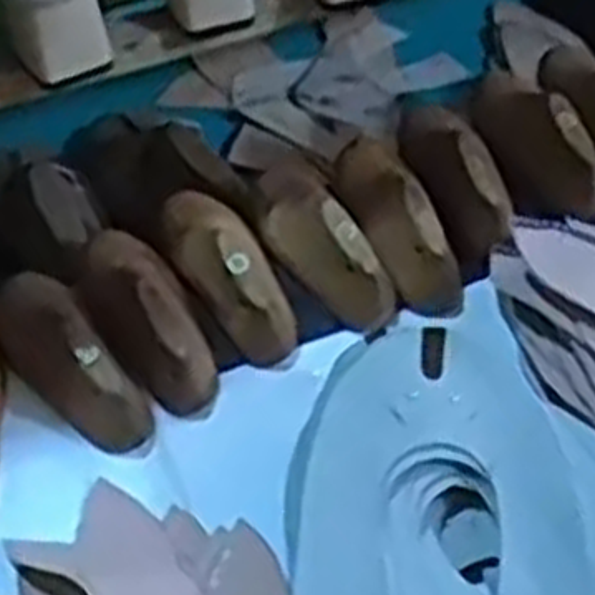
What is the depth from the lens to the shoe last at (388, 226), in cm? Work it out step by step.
Edges: (351, 143), (454, 312)
Real span parallel to the image plane ≈ 12.0 cm
Apparent span = √((454 - 351)² + (312 - 143)²) = 198 px
Focal length ≈ 1280 px
Distance = focal length · real span / apparent span = 1280 · 12.0 / 198 = 77.6 cm
